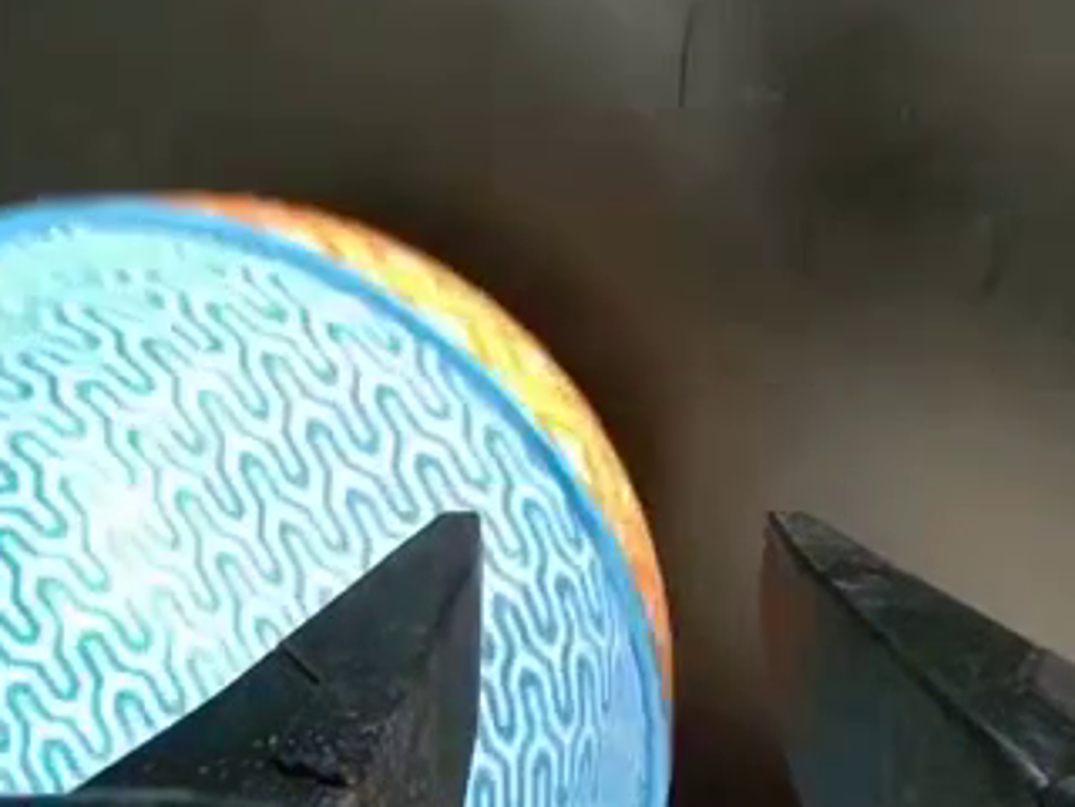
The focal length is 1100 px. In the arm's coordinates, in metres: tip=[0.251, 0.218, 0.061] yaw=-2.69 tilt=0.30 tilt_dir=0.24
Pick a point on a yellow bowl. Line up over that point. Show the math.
Yellow bowl: at (364, 250)
Spot straight below the gripper: (731, 394)
Gap right in the picture ~ -0.037 m
Gap up in the picture ~ 0.028 m
Picture right, in the arm's axes = (cos(yaw), sin(yaw)) = (cos(-2.69), sin(-2.69)) = (-0.900, -0.436)
Picture up, in the arm's axes = (-sin(yaw), cos(yaw)) = (0.436, -0.900)
Move = gap right * picture right + gap up * picture up = -0.037 * (-0.900, -0.436) + 0.028 * (0.436, -0.900) = (0.046, -0.009) m
New position = tip + move = (0.251, 0.218) + (0.046, -0.009) = (0.297, 0.209) m
Length of the move = sqrt(0.046**2 + (-0.009)**2) = 0.047 m
Lined up to begin with (within 0.02 m)? 0.047 >= 0.02, so no
